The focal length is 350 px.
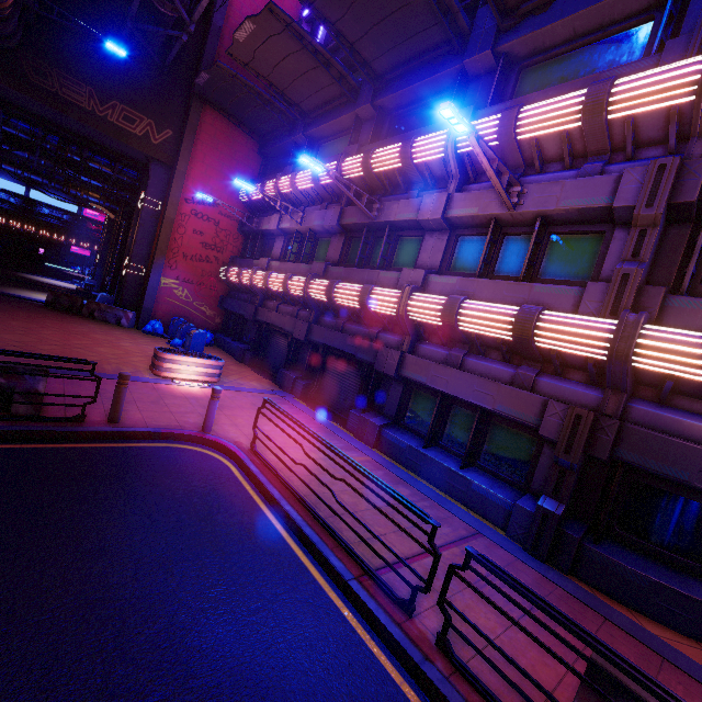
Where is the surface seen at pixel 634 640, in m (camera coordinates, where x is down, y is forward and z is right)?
(4.28, 5.20, 4.20)

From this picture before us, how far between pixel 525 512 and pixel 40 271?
4742 cm

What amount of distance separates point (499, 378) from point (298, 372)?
8.54 metres

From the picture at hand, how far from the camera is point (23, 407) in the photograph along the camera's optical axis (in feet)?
21.6

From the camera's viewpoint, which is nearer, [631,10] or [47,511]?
[47,511]

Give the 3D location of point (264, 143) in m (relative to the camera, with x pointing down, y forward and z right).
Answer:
(-12.09, 20.42, -5.01)

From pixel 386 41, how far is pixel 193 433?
13420mm

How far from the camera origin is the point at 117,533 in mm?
4660

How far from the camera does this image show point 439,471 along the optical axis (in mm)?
8820

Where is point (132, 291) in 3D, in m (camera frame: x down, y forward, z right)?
(-3.46, 20.33, -12.67)

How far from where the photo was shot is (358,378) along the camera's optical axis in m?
12.4

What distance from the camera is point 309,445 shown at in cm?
923

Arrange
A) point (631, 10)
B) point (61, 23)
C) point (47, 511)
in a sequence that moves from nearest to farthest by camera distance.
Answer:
1. point (47, 511)
2. point (631, 10)
3. point (61, 23)

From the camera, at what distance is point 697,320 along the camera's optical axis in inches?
231

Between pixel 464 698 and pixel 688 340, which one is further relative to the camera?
pixel 688 340

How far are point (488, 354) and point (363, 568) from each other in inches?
231

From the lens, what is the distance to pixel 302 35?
1234 cm

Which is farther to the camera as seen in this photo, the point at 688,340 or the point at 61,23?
the point at 61,23

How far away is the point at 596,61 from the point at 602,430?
341 inches

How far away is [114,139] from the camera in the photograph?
18.2 metres

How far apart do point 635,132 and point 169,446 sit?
11465mm

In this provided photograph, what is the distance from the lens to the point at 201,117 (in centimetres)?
1869

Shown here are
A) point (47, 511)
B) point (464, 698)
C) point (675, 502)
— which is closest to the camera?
point (464, 698)
